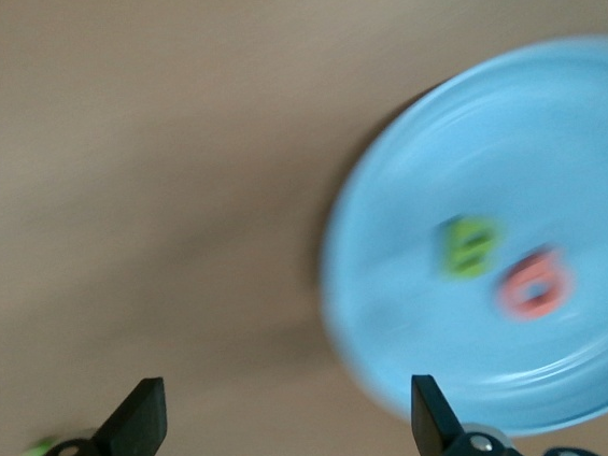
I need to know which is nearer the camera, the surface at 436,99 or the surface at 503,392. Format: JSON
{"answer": "surface at 436,99"}
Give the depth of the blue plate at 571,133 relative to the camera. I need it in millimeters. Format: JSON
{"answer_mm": 191}
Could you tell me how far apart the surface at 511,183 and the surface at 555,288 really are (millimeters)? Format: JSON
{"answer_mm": 63}
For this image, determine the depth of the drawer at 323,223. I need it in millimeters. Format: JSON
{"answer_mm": null}
